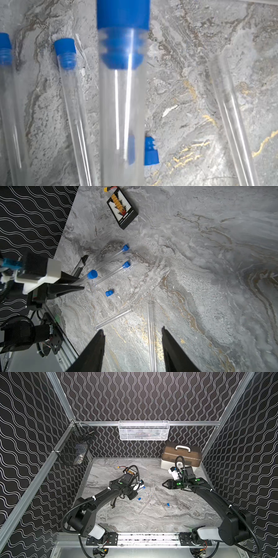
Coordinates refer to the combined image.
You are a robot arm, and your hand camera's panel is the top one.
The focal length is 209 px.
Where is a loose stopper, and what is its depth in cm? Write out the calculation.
Pixel: (150, 151)
Endpoints: (151, 137), (151, 164)
Apparent span = 164 − 137 = 27 px
Real span ≈ 2.1 cm
Depth = focal length × real span ÷ apparent span = 209 × 2.1 ÷ 27 = 16.3 cm
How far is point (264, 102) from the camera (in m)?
0.18
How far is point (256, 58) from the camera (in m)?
0.18
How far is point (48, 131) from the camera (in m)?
0.17
